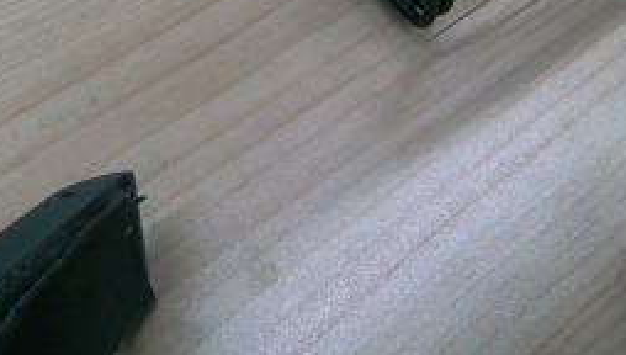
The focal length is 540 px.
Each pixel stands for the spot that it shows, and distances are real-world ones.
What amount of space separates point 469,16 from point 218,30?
0.059m

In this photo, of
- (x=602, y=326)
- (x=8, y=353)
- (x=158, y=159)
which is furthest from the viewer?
(x=158, y=159)

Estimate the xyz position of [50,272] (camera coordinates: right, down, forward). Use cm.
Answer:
(-3.0, 1.1, 6.5)

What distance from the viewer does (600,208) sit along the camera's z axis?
100mm

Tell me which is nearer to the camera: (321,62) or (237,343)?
(237,343)

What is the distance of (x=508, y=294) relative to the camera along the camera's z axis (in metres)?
0.095

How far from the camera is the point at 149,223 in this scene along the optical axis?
10.5 centimetres

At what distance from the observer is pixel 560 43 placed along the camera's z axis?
4.60 inches

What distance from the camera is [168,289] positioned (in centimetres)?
10.0

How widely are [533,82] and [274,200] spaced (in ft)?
0.201

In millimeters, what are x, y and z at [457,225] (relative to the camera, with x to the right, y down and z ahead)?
(28, 9, 101)

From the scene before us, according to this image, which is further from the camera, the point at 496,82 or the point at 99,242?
the point at 496,82

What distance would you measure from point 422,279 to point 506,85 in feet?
0.156

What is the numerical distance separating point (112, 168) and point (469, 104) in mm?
75

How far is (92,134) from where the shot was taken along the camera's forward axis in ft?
0.376

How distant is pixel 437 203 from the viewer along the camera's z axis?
10.3 cm

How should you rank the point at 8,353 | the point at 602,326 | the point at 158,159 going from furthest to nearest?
1. the point at 158,159
2. the point at 602,326
3. the point at 8,353

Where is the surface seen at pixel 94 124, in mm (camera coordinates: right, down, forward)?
(-46, -11, 116)

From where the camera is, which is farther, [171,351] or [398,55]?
[398,55]

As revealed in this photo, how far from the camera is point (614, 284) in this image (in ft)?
0.308

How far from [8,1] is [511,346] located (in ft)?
0.445

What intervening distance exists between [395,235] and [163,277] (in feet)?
0.143

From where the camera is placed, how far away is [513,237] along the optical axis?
0.324ft
